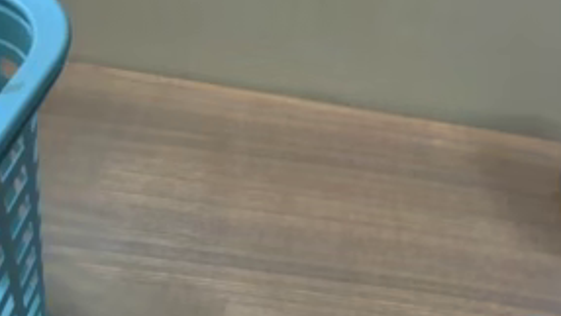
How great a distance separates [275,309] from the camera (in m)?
0.53

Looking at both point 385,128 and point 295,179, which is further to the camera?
point 385,128

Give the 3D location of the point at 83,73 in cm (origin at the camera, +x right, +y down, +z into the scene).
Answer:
(-23.2, -9.9, 72.7)

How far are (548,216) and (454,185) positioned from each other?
0.301 ft

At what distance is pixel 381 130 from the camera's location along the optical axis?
2.323ft

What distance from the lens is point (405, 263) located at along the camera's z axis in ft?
1.90

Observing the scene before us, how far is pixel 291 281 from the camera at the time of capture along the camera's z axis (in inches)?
21.71

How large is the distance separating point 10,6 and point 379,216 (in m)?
0.40

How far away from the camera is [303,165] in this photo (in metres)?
0.66

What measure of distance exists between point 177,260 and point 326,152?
20.5 cm

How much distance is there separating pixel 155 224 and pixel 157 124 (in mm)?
138

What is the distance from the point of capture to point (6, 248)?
1.056 feet

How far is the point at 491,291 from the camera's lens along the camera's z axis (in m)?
0.57

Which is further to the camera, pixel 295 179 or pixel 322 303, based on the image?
pixel 295 179

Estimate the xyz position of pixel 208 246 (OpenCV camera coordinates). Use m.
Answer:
(-0.065, 0.079, 0.569)

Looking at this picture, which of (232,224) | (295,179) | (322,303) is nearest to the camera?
(322,303)

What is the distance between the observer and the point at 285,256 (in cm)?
57.2

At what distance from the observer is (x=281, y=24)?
676 millimetres

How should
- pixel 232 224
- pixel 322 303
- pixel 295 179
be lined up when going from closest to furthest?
pixel 322 303, pixel 232 224, pixel 295 179

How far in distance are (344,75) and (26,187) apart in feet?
1.45

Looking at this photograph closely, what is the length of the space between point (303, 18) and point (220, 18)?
0.09m

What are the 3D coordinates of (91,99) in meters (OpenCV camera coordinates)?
(-0.213, -0.066, 0.696)
